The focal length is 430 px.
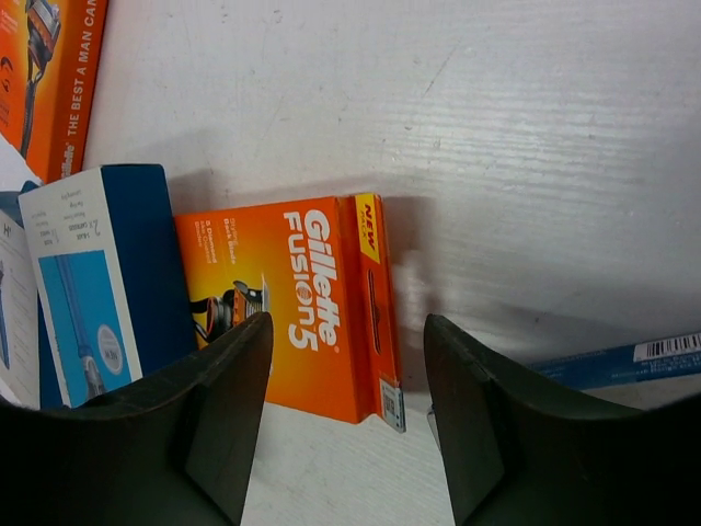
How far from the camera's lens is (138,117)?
0.930 feet

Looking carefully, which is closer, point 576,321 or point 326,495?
point 576,321

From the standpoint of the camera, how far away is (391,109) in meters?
0.18

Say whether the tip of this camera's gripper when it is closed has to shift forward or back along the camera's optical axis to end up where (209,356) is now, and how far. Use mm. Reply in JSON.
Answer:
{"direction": "back", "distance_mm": 48}

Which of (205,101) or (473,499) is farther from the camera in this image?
(205,101)

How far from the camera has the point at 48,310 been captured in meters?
0.27

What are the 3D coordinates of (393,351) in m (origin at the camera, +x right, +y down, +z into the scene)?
(0.018, 0.035, 0.170)

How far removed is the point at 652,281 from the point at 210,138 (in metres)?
0.22

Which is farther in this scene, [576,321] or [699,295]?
[576,321]

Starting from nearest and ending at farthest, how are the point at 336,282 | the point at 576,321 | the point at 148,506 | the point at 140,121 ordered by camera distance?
the point at 148,506 < the point at 576,321 < the point at 336,282 < the point at 140,121

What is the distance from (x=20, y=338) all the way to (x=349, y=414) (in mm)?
353

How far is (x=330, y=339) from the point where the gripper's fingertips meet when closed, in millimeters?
42

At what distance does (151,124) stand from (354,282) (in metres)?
0.19

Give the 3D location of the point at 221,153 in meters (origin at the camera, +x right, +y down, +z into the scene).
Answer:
(-0.072, -0.061, 0.243)

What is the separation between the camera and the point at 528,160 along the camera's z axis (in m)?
0.15

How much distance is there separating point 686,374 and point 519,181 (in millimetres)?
81

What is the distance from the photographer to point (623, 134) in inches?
5.37

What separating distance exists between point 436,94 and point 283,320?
0.12m

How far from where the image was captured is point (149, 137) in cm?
28.0

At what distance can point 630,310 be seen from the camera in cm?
14.4

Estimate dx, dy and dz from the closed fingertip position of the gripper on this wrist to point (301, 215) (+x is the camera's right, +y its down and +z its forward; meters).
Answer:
(-0.017, -0.038, 0.035)

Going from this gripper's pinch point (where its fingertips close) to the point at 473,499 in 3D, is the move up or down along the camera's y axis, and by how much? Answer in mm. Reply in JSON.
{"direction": "down", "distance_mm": 29}

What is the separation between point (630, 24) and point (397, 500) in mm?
218

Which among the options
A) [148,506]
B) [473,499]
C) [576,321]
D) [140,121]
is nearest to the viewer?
[148,506]

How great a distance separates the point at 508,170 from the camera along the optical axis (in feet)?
0.52

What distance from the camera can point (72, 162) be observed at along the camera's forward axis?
0.33m

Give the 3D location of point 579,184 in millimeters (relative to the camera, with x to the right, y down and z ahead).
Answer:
(79, -26, 146)
